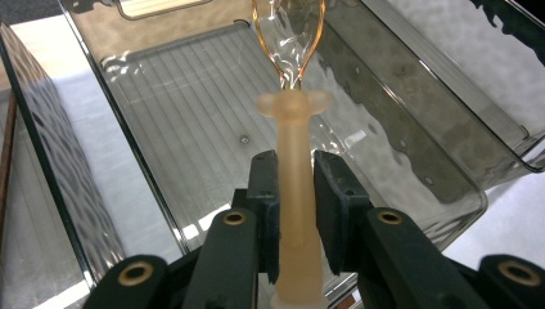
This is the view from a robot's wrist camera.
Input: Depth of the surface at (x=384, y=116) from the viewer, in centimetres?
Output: ~18.9 cm
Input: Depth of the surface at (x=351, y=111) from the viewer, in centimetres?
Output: ~21.6 cm
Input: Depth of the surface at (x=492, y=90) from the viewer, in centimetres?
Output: ~29.8 cm
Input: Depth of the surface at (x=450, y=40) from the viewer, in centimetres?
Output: ~31.4 cm
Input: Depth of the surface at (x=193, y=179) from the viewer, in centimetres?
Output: ~20.7 cm
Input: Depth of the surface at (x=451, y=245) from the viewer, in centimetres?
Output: ~22.0 cm
